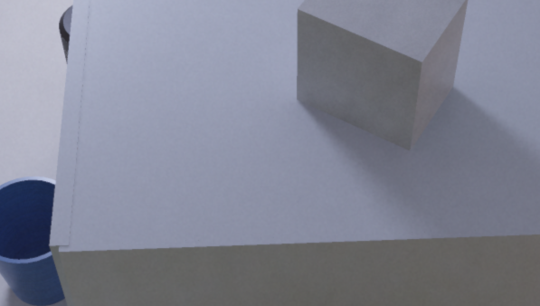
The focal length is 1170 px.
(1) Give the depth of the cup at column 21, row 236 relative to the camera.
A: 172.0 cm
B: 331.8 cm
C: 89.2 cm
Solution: C
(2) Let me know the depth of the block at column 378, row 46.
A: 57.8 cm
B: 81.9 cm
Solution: A
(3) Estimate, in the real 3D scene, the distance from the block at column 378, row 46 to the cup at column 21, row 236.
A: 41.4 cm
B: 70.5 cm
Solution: A
